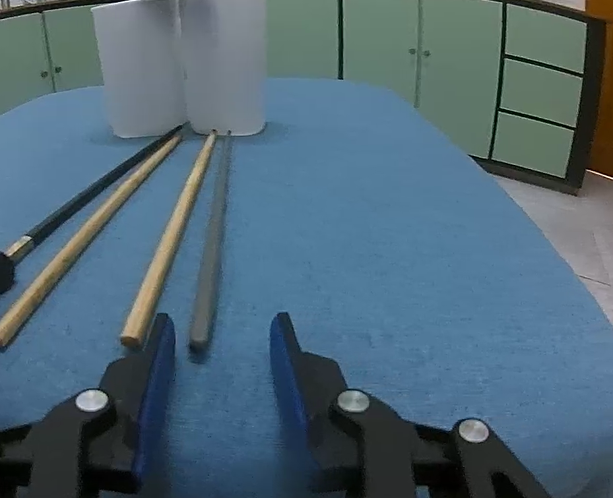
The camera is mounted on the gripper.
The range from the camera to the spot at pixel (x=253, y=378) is 0.120 m.
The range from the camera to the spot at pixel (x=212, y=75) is 0.295 m.
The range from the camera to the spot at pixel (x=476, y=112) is 1.567 m.
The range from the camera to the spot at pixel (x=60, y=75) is 1.346 m.
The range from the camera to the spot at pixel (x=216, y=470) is 0.093 m.
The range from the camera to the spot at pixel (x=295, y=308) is 0.148 m.
